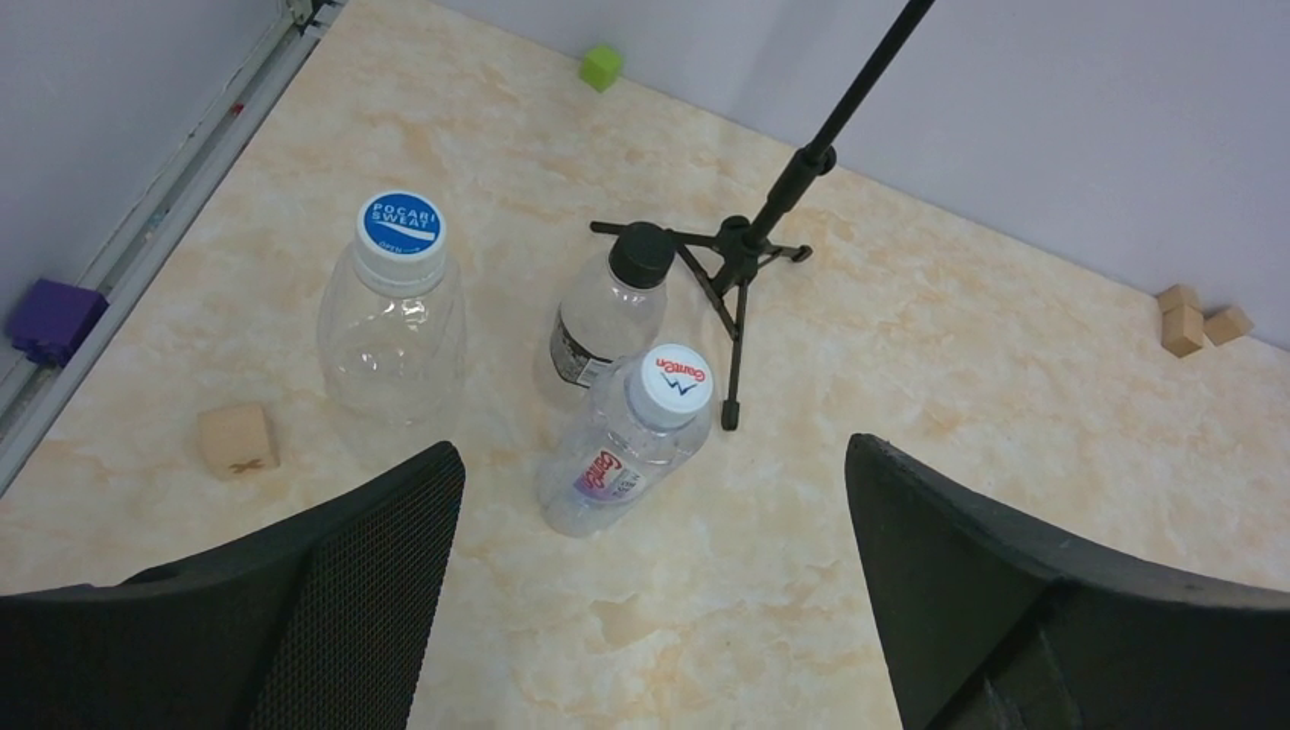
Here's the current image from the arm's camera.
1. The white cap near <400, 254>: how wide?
Just about 1 inch.
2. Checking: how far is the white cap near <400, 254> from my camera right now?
9 inches from the camera.
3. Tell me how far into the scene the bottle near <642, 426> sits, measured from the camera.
Around 11 inches.
